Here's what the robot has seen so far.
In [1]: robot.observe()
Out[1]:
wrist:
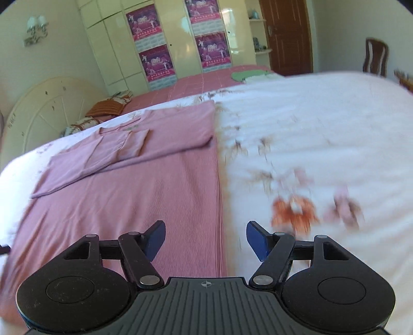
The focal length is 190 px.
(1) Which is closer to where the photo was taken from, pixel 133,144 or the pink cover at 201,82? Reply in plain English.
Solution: Looking at pixel 133,144 and the pink cover at 201,82, the camera sits closer to pixel 133,144.
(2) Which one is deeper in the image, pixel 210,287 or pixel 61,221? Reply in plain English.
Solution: Between pixel 210,287 and pixel 61,221, the one that lies farther from the camera is pixel 61,221.
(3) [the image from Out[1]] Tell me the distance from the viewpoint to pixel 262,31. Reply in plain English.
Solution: The scene depth at pixel 262,31 is 7.1 ft.
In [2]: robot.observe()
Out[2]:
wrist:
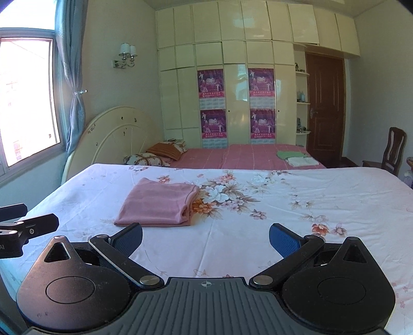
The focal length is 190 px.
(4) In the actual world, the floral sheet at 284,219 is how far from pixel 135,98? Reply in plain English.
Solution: The real-world distance between the floral sheet at 284,219 and pixel 135,98 is approximately 6.9 ft.
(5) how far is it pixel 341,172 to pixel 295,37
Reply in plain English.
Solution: A string stretched from pixel 341,172 to pixel 295,37 would measure 8.2 ft.
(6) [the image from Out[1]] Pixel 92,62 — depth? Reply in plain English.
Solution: Measured from the camera, pixel 92,62 is 6.0 ft away.
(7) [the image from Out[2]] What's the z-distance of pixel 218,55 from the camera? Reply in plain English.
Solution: The z-distance from the camera to pixel 218,55 is 7.8 ft.
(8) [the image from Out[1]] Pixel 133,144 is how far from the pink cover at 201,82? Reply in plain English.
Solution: The distance from the pink cover at 201,82 to pixel 133,144 is 4.5 ft.
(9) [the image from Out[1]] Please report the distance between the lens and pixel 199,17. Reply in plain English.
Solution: Pixel 199,17 has a depth from the camera of 5.7 ft.
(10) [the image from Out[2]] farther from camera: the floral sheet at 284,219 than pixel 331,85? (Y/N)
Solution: N
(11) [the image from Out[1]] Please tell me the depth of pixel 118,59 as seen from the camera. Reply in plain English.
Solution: Pixel 118,59 appears at a camera distance of 6.5 ft.
